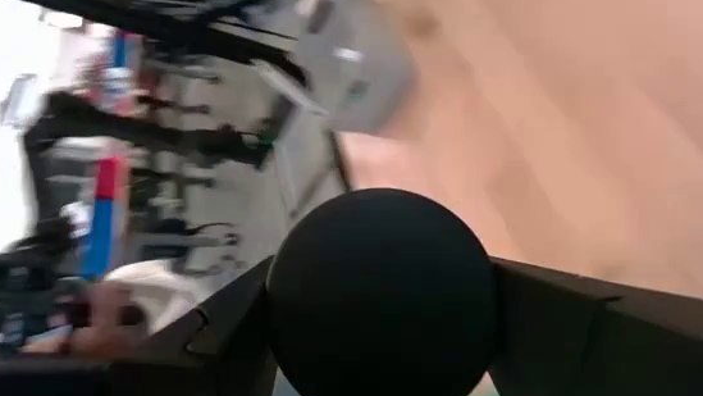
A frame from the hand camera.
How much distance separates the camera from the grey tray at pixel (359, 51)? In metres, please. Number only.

0.463

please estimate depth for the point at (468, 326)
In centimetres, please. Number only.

8.2

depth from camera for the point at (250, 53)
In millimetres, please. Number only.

678

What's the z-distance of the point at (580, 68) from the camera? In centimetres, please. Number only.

32.7

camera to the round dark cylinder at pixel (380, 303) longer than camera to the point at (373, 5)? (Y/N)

N.

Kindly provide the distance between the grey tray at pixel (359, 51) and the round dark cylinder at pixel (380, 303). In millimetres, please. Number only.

422

